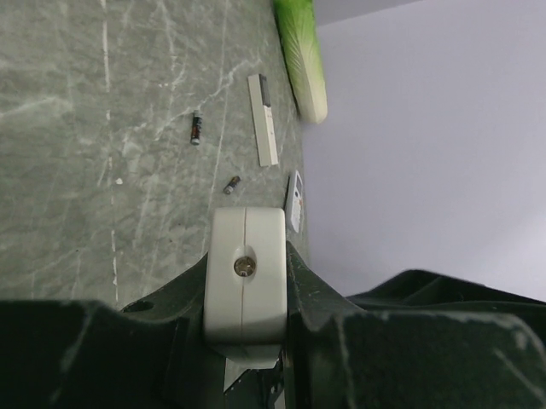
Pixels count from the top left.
- Compute the norm of the vector from the spot at pixel (254, 86) to the spot at pixel (294, 230).
A. 0.14 m B. 0.19 m C. 0.27 m D. 0.10 m
- C.
- How far is the spot at pixel (207, 364) to the spot at pixel (173, 100)?
A. 0.08 m B. 0.16 m C. 0.33 m
- C.
- What depth would a depth sensor at the camera report for the spot at pixel (426, 194)?
A. 0.25 m B. 0.77 m C. 0.14 m D. 0.44 m
- B.
- Of the spot at pixel (294, 230) and the spot at pixel (207, 364), which sits deeper in the scene?
A. the spot at pixel (294, 230) B. the spot at pixel (207, 364)
- A.
- What's the depth to the spot at pixel (323, 129)?
A. 0.86 m B. 1.49 m
- A.
- I need to know which is nearer the camera, the spot at pixel (173, 100) or the spot at pixel (237, 61).
A. the spot at pixel (237, 61) B. the spot at pixel (173, 100)
- B.
- So how far away from us is the spot at pixel (254, 86) in this picture?
A. 1.13 m B. 0.55 m C. 0.27 m
- B.
- How far do you reckon the spot at pixel (426, 194) is from the spot at pixel (237, 61)?
A. 0.52 m B. 0.34 m C. 0.22 m D. 0.14 m
- A.
